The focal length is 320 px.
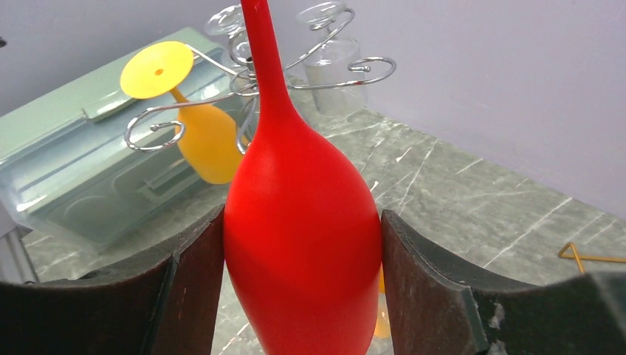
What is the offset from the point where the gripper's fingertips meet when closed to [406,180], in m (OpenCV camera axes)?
(0.169, -0.011, 0.449)

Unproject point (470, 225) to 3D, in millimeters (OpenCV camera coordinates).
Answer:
(248, 82, 522)

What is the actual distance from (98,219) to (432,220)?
22.19 inches

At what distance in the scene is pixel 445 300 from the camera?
0.232 feet

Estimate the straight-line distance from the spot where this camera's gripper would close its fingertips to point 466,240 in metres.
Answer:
0.440

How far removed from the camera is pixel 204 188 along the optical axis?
66.1cm

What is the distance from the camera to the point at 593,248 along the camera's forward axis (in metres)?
0.469

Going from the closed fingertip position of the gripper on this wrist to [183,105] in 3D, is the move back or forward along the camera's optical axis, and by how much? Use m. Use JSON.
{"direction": "forward", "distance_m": 0.196}

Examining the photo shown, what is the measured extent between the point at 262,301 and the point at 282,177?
0.049 metres

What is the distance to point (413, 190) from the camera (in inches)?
22.90

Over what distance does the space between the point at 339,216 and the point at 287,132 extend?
1.36 inches

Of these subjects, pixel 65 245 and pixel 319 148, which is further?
pixel 65 245

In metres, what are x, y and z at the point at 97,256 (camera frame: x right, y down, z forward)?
(-0.417, 0.151, 0.599)

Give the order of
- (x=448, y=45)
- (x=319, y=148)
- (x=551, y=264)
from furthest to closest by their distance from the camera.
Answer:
(x=448, y=45), (x=551, y=264), (x=319, y=148)

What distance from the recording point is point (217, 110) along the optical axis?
387 millimetres

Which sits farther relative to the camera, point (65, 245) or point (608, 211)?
point (65, 245)

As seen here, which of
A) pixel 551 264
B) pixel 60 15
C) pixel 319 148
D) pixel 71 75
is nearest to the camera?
pixel 319 148

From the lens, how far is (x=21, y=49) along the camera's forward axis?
1.816 ft

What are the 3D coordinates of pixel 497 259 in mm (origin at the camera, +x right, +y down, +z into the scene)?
(272, 126, 482)

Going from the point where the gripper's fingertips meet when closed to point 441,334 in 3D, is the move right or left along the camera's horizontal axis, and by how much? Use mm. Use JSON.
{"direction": "right", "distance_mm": 34}

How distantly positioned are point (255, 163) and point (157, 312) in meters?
0.054

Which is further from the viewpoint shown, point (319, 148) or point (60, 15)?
point (60, 15)

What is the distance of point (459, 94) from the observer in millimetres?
557

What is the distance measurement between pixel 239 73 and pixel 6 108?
556mm

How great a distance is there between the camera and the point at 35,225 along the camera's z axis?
1.534 ft

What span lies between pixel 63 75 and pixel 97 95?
0.174m

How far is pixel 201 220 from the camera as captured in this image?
4.97 inches
